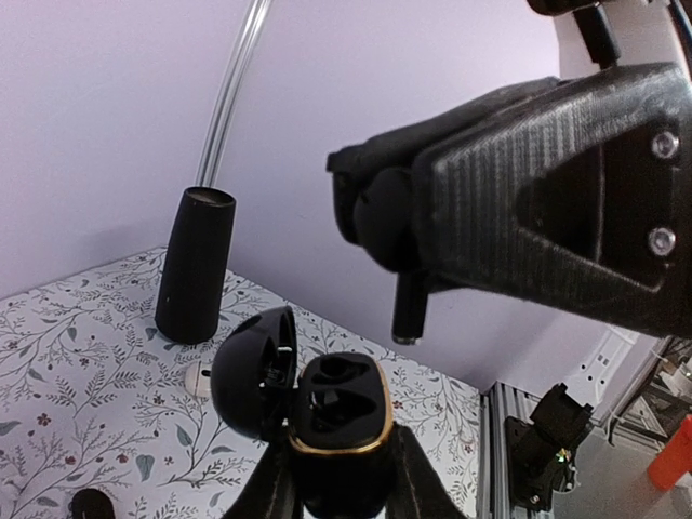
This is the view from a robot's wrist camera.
Judging by eye, point [473, 333] is 67.1 centimeters from the camera.
Taking depth into account, point [473, 333] and point [267, 250] are 44.9 centimeters apart.
Comparing how far point [185, 441] and point [267, 250] are from the camera, the nearer is point [185, 441].
Point [123, 123] sits 50.2 centimeters from the camera.
From the viewpoint of this photo, point [342, 487] is 7.1 centimeters away.
The distance from the camera to point [188, 254] comes out to 44.4 centimeters.
Point [301, 218] lies at roughly 72.3 centimeters from the camera.
A straight line from point [185, 441] to point [301, 218] would be 47.8 centimeters long.
